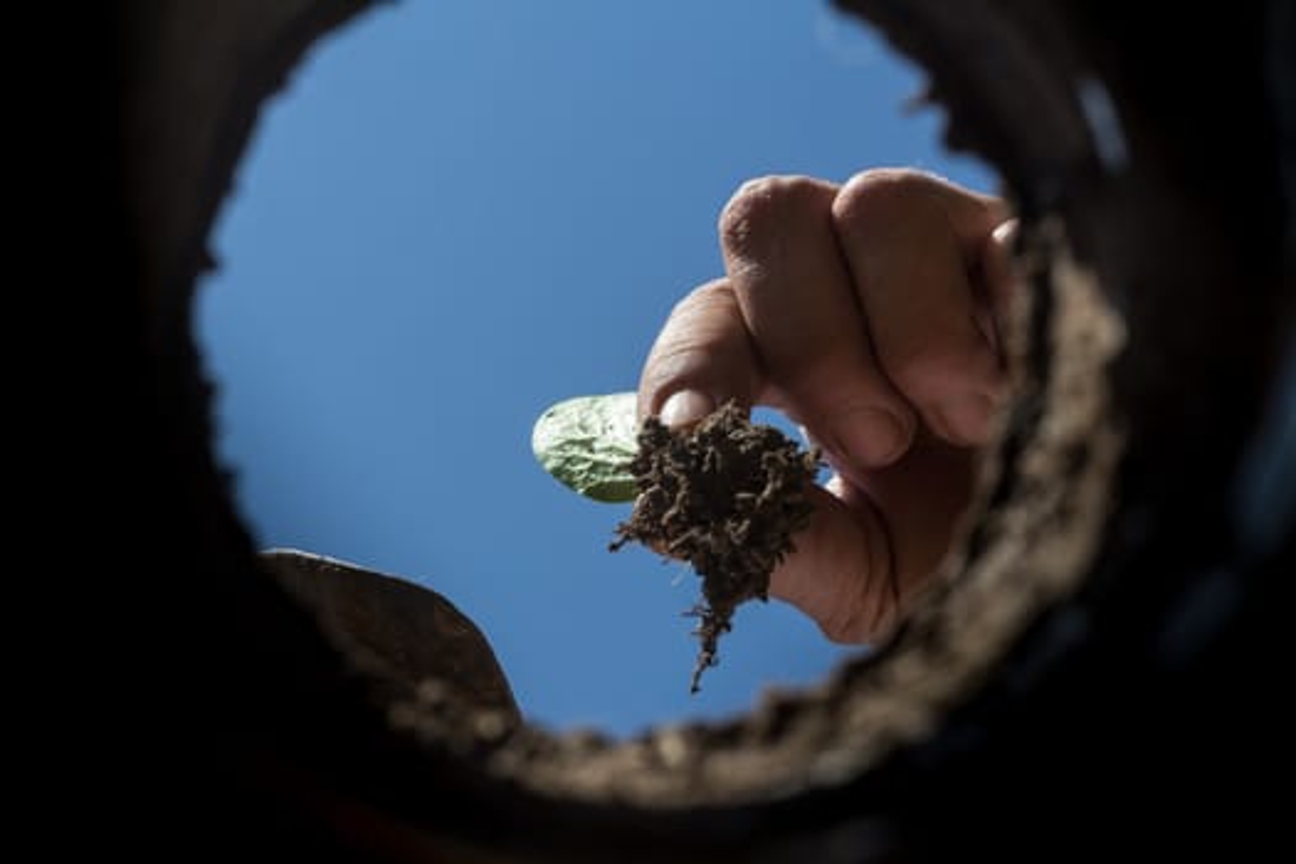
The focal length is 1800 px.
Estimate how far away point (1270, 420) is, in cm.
20.0
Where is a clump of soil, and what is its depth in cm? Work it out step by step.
Position in the image: (719, 509)
Opposite edges: (694, 692), (726, 403)
Apparent span = sqrt((726 - 694)^2 + (692 - 403)^2) = 291 px
True span ≈ 5.3 cm
Depth = focal length * true span / apparent span = 1800 * 5.3 / 291 = 32.8 cm
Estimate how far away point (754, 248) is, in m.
0.40
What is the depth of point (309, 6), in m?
0.24
